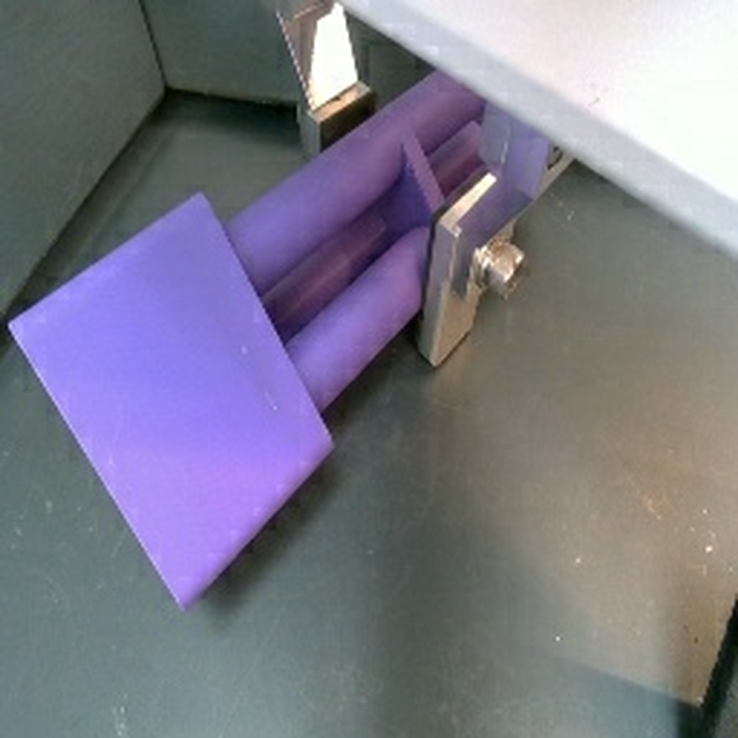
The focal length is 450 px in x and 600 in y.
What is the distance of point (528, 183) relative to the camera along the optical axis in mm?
113

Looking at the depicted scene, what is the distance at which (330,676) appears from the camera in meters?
0.103

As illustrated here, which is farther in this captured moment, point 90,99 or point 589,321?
point 90,99

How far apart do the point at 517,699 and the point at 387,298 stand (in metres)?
0.083

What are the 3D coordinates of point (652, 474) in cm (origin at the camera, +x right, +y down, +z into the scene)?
(7.9, 2.1, 12.1)

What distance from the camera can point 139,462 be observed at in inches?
3.78

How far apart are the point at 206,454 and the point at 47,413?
0.072m

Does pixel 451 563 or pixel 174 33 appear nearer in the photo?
pixel 451 563

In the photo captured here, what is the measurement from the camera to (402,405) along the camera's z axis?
13.5 centimetres

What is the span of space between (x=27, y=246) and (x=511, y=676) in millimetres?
182

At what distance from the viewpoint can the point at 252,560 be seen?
4.57 inches

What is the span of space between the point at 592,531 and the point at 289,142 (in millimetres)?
161

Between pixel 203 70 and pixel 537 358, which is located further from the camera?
pixel 203 70

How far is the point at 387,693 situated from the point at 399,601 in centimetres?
1.6

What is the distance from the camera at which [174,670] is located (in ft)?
0.345

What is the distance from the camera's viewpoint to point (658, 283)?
0.151m

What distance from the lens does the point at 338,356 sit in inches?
4.88

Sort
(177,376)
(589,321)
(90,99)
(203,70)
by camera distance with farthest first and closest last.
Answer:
(203,70) > (90,99) > (589,321) > (177,376)

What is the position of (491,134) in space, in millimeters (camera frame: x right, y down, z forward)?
(34, -46, 116)

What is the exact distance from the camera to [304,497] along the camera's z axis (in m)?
0.123

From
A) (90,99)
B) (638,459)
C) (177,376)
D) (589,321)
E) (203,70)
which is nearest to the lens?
(177,376)

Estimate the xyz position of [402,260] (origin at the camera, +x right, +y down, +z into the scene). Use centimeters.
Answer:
(1.3, -2.5, 13.6)

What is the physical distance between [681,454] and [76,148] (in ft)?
0.725
